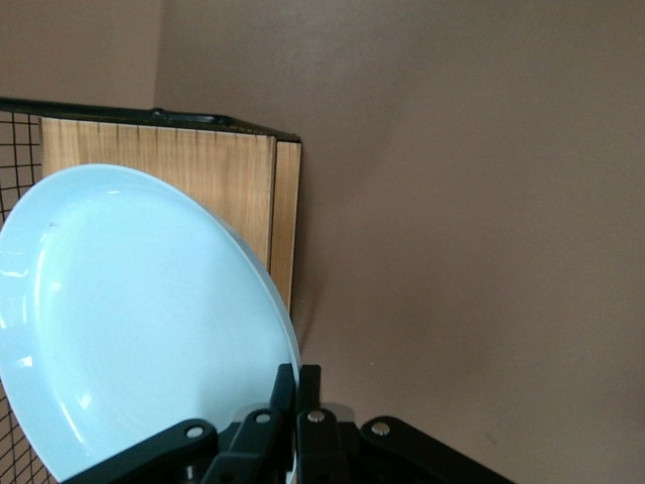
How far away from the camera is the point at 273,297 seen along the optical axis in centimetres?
15.7

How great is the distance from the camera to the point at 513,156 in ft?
1.276

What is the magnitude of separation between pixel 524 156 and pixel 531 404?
0.287 meters

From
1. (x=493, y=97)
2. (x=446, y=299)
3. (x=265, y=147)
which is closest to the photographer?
(x=265, y=147)

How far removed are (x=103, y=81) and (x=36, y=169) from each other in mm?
123

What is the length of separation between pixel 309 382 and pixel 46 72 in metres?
0.437

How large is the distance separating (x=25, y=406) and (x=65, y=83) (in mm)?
334

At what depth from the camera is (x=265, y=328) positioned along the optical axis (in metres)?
0.171

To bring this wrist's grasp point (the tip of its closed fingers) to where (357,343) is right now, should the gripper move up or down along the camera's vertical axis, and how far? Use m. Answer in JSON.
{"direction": "down", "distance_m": 0.054}

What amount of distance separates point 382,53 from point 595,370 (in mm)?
418

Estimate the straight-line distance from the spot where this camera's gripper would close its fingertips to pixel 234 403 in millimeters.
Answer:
38

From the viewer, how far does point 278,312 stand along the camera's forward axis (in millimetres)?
156

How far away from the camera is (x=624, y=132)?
0.377 m

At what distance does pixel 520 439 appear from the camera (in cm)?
46.5

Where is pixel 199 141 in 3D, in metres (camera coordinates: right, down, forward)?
(-0.080, -0.065, 0.247)

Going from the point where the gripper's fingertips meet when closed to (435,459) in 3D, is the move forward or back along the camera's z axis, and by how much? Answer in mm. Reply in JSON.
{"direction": "back", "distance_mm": 68}

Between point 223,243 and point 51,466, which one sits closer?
point 223,243

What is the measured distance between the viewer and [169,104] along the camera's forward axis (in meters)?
0.394

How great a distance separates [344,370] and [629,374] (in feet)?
1.060

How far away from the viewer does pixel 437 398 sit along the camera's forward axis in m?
0.459

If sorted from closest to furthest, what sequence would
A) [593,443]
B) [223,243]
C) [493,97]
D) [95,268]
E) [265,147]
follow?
[223,243] → [95,268] → [265,147] → [493,97] → [593,443]

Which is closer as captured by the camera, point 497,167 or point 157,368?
point 157,368

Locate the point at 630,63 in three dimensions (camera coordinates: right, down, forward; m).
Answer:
(0.286, -0.169, 0.363)

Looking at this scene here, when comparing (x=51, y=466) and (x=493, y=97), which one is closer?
(x=51, y=466)

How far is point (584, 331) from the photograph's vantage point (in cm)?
42.9

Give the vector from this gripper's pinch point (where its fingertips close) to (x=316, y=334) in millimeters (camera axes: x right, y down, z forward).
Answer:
(2, 44, 283)

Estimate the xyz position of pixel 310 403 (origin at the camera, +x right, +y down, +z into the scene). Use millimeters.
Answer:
(-5, 52, 127)
